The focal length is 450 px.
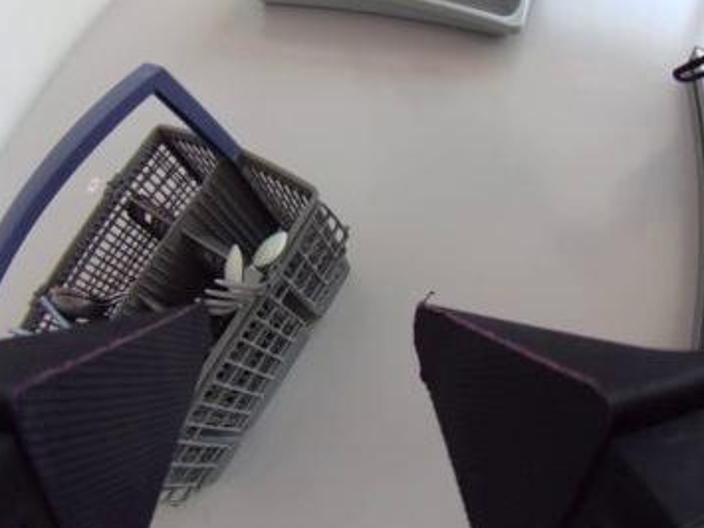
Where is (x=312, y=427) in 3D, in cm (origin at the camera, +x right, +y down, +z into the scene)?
(-2.7, 12.2, 31.9)

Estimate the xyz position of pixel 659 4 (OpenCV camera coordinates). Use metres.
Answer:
(0.394, -0.295, 0.391)

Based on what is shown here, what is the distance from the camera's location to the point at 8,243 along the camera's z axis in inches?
6.31

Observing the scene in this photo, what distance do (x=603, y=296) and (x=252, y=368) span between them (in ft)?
0.849

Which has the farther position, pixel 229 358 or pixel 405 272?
pixel 405 272

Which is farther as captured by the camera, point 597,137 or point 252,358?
point 597,137

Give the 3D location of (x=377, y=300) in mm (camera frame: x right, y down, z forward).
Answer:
(20, 28, 345)

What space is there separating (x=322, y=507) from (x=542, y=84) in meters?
0.412

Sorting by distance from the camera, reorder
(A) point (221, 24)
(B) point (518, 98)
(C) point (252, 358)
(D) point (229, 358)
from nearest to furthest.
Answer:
1. (D) point (229, 358)
2. (C) point (252, 358)
3. (B) point (518, 98)
4. (A) point (221, 24)

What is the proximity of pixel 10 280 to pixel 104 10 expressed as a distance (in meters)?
0.517

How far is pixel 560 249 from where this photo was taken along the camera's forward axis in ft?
1.079

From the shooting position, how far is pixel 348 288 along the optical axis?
1.157 feet

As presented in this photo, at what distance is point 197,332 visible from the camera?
9.2 centimetres

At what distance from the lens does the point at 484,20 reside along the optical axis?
386 millimetres

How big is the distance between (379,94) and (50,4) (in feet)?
1.926

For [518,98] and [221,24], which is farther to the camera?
[221,24]

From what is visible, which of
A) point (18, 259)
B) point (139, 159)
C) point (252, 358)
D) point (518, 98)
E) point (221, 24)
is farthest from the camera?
point (221, 24)

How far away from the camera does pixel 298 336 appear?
325 mm

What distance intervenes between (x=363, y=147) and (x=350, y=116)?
42mm

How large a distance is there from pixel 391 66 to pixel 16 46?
0.586m

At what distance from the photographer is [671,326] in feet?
0.940

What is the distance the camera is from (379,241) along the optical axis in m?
0.362

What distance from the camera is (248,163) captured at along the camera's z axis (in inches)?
10.85
